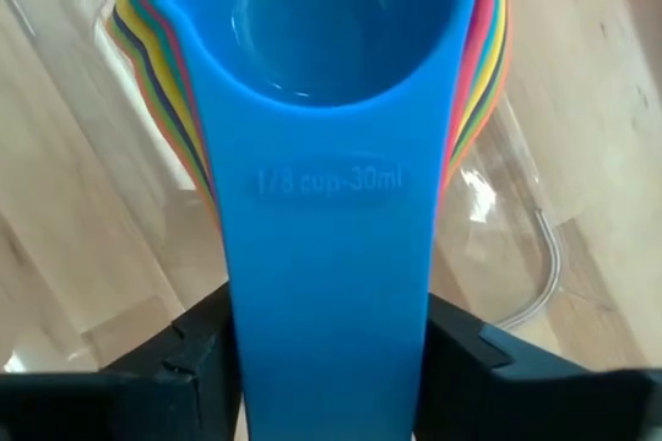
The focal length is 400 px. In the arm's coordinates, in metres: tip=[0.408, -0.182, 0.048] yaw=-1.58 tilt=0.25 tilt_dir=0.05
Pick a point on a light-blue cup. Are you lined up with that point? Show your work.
Light-blue cup: pixel (324, 74)
Where the gripper would land: (318, 289)
Offset right in the picture ≈ -0.003 m
Offset up in the picture ≈ 0.047 m
Picture right, in the arm's axes = (cos(yaw), sin(yaw)) = (cos(-1.58), sin(-1.58)) = (-0.009, -1.000)
Picture up, in the arm's axes = (-sin(yaw), cos(yaw)) = (1.000, -0.009)
Move = offset right × picture right + offset up × picture up = -0.003 × (-0.009, -1.000) + 0.047 × (1.000, -0.009) = (0.047, 0.003) m
Goal = tip + move = (0.408, -0.182) + (0.047, 0.003) = (0.455, -0.179) m
Length of the move = √(0.047² + 0.003²) = 0.047 m
Lined up (within 0.02 m)? 0.047 ≥ 0.02, so no
